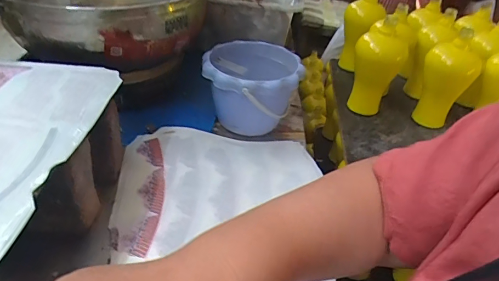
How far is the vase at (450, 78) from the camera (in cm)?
84.2
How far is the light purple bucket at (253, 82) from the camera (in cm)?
64.5
